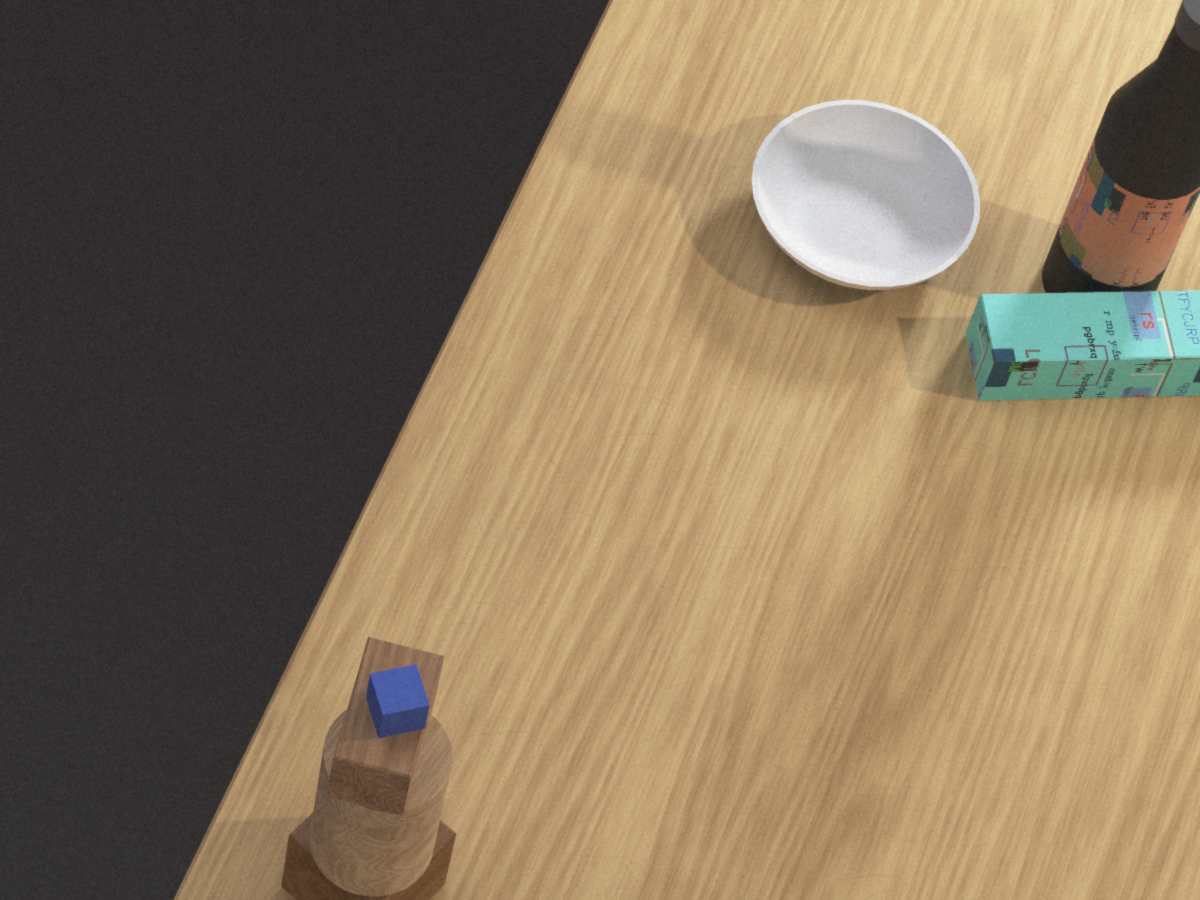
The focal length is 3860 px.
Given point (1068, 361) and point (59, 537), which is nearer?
point (1068, 361)

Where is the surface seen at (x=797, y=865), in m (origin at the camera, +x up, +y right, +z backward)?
(-0.197, 0.094, -1.830)

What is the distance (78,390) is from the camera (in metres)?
3.030

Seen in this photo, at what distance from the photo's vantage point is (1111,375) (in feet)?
6.514

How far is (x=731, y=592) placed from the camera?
1.908 metres

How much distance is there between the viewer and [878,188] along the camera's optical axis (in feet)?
6.738

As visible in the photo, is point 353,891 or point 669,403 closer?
point 353,891

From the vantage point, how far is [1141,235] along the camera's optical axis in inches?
77.06

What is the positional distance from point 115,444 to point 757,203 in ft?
3.642

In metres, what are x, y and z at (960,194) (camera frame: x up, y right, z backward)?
(0.135, 0.190, -2.037)

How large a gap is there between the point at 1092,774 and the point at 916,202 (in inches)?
13.52

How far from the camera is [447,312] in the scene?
122.77 inches

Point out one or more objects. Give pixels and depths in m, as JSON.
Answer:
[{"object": "cube", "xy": [397, 701], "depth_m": 1.628}]

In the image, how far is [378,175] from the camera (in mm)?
3184

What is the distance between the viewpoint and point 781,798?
6.066 feet

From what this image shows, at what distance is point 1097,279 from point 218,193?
129.6cm

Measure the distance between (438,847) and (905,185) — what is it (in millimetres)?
502
